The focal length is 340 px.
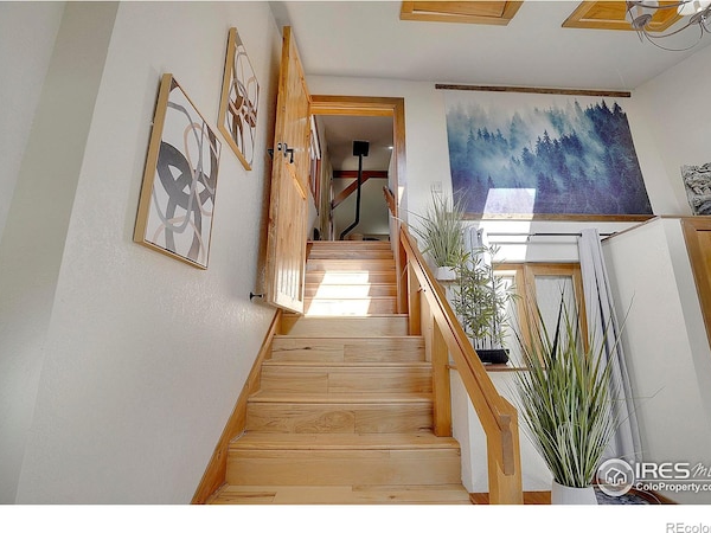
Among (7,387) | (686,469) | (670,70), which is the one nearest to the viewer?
(7,387)

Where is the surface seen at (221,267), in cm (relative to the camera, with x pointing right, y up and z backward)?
(-65, 0, -165)

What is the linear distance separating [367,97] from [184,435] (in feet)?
9.97

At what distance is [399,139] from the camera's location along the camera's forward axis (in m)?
3.17

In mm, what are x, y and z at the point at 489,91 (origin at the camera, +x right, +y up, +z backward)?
(1293, 1677, -3235)

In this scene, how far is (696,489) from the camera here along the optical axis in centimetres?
184

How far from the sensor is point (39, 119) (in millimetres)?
855

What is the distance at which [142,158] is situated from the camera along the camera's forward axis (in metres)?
1.05

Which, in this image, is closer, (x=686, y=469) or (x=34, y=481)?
(x=34, y=481)

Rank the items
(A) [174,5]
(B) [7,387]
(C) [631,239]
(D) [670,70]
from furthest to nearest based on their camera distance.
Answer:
(D) [670,70] → (C) [631,239] → (A) [174,5] → (B) [7,387]

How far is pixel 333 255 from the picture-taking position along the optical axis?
3778 mm

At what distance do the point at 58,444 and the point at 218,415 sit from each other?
86 cm

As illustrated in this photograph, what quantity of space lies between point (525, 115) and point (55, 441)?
3801mm

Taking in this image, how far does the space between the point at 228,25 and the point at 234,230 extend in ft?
3.35

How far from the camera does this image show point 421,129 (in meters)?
3.15

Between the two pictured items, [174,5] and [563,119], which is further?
[563,119]

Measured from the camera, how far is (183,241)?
125 centimetres

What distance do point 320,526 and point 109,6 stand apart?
140cm

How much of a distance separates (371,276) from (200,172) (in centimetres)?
216

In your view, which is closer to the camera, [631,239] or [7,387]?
[7,387]

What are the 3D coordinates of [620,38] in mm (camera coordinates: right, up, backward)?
(2159, 1858, -2722)

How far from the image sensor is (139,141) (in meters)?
1.04

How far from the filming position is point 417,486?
1605 mm
